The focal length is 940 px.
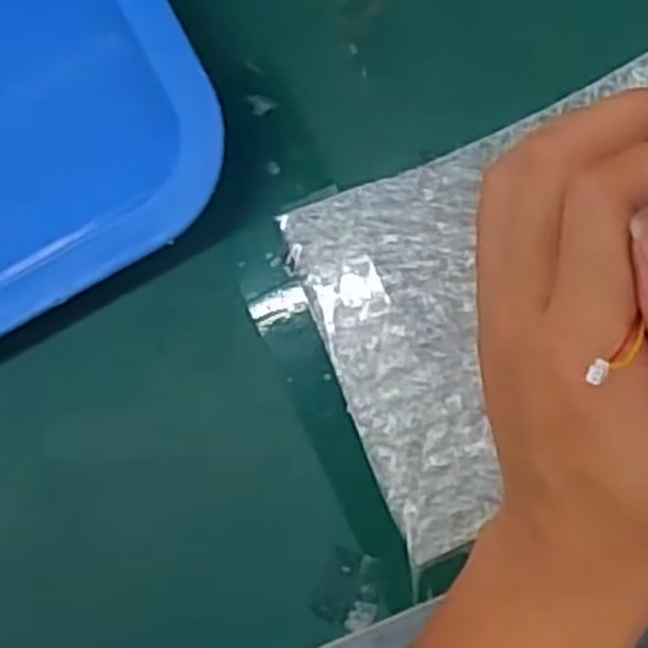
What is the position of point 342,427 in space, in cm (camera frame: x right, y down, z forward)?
(0.7, 3.4, 31.5)

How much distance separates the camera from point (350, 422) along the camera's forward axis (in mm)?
315

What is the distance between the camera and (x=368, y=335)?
12.20 inches

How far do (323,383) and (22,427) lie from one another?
4.43 inches

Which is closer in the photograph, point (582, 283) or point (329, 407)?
point (582, 283)

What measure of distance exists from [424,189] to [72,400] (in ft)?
0.481

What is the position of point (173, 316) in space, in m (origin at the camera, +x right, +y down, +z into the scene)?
(-0.050, -0.003, 0.329)

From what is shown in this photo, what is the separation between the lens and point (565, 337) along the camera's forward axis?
22.0cm

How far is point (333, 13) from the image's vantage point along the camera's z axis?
1.004ft

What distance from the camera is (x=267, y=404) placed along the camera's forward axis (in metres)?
0.323

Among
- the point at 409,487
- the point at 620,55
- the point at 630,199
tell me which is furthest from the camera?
the point at 409,487

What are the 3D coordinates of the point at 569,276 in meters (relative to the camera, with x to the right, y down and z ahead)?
(0.059, -0.011, 0.218)

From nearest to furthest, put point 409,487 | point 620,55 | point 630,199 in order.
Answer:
point 630,199
point 620,55
point 409,487

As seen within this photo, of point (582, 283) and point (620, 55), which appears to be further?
point (620, 55)

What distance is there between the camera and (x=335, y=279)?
31.1 centimetres

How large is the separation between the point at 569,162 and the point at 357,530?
0.498 feet

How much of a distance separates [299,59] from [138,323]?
10.6 cm

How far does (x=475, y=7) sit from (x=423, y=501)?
163 millimetres

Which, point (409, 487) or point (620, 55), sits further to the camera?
point (409, 487)

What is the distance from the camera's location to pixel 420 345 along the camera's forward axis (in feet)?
1.010

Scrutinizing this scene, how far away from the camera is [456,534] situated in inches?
12.21

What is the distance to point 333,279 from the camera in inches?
12.27

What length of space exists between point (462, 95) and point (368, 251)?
6.0cm
